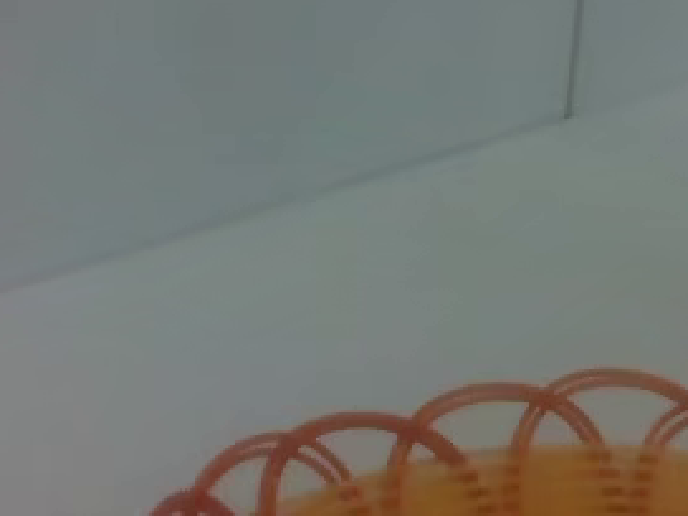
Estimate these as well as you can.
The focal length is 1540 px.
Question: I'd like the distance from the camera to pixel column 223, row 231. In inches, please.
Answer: It's roughly 22.3 in from the lens.

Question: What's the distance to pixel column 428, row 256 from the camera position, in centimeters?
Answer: 55.5 cm from the camera.

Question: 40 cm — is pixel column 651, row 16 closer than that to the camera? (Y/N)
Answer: N

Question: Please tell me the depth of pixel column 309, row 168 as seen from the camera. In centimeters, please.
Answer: Looks like 59.0 cm.

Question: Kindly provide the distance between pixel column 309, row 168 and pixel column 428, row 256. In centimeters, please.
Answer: Estimated: 6.5 cm.

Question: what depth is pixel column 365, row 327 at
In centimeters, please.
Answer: It's roughly 50.0 cm from the lens.

